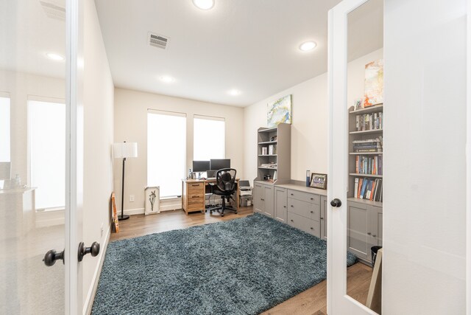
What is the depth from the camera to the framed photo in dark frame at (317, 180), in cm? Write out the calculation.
Edges: (309, 181), (327, 181)
Real span parallel to the image plane ~ 30.9 cm
Span in pixels = 327 - 309 = 18 px
Focal length ~ 190 px
Distance from the camera = focal length * real span / span in pixels = 190 * 30.9 / 18 = 326.2 cm
